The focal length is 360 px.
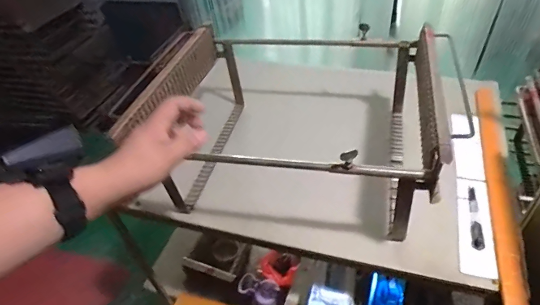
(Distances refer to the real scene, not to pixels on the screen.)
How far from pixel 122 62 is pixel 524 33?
174.7 cm

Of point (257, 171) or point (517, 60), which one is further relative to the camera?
point (517, 60)

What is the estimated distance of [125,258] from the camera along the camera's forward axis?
4.737ft

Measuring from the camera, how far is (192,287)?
1120 millimetres

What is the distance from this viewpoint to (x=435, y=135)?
472 millimetres

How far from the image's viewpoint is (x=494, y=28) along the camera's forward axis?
1.517m

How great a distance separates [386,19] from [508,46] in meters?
0.555

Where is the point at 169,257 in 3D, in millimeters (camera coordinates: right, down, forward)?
(-307, 321, 1125)

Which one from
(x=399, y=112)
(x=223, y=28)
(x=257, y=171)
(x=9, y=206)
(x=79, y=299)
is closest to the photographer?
(x=9, y=206)

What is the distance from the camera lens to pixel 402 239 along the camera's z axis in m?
0.601

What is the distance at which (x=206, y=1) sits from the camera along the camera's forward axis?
1.751m

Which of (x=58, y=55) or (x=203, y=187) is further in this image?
(x=58, y=55)

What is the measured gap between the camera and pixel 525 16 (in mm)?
1436

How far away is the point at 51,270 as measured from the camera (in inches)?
56.44

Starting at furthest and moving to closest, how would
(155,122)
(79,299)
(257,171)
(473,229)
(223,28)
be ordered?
(223,28)
(79,299)
(257,171)
(473,229)
(155,122)

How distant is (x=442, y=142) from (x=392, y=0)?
4.132 feet

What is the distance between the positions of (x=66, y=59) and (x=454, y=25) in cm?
167.6

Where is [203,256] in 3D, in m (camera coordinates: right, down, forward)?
(-0.200, 0.316, 1.108)

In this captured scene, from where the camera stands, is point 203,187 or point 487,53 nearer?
point 203,187

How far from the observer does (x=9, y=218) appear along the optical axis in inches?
13.31

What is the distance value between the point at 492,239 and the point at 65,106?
6.138 ft

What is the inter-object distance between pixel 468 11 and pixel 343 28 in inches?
20.59

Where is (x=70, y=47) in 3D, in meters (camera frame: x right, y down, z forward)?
(-0.907, -0.476, 1.711)
